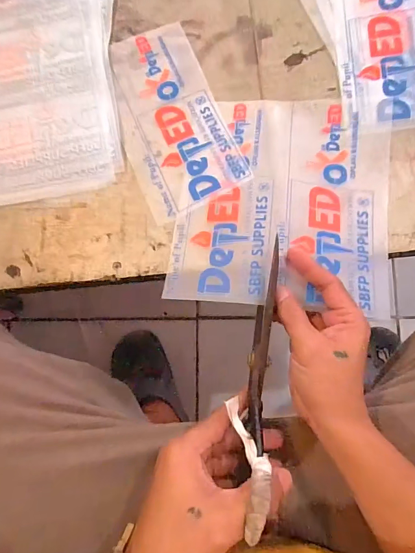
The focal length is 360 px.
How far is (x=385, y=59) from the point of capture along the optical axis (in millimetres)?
385

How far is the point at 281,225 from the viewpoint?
0.349 metres

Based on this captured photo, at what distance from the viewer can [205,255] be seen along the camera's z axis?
35.8 centimetres

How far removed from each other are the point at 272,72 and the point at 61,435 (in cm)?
43.3

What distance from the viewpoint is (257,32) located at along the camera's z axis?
422 mm

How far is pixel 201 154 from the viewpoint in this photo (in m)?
0.395

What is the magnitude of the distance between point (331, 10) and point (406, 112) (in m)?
0.150

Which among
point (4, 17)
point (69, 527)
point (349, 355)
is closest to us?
point (349, 355)

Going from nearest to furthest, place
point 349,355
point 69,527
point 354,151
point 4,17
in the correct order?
point 349,355
point 69,527
point 354,151
point 4,17

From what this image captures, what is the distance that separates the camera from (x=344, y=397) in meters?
0.278

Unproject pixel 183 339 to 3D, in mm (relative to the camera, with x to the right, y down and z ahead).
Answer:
(-50, 130, 740)

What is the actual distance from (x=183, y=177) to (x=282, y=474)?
29.5 centimetres

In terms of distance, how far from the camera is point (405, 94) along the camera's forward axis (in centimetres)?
37.5

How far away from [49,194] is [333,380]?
0.343 metres

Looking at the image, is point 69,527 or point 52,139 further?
point 52,139

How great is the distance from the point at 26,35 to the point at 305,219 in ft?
1.302

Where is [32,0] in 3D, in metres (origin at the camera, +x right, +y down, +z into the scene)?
(-0.214, -0.337, 0.440)

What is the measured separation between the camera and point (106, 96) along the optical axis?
1.354 ft

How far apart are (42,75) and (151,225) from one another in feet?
0.740

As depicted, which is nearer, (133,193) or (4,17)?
(133,193)

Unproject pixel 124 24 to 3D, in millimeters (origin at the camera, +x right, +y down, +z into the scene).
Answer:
(-100, -305, 435)

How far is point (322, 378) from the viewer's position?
11.05 inches

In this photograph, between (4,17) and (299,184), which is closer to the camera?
(299,184)
